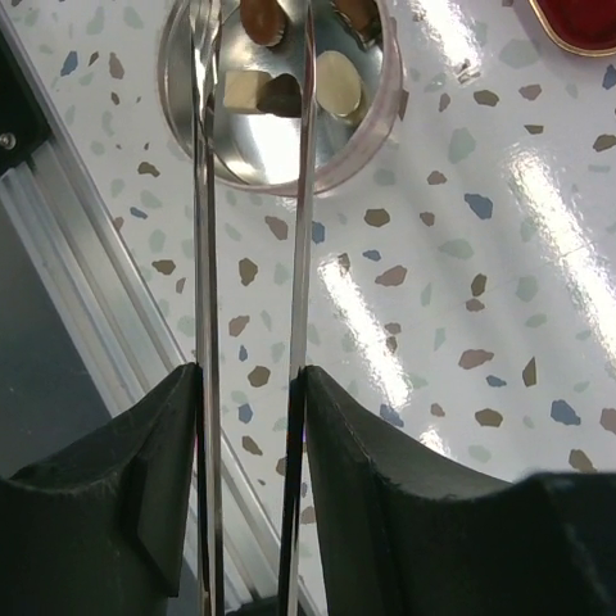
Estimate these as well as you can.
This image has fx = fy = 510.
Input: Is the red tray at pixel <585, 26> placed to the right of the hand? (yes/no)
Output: Yes.
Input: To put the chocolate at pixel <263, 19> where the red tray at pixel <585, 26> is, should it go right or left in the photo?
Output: Right.
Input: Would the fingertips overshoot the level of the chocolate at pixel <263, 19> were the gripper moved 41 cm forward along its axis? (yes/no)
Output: Yes.
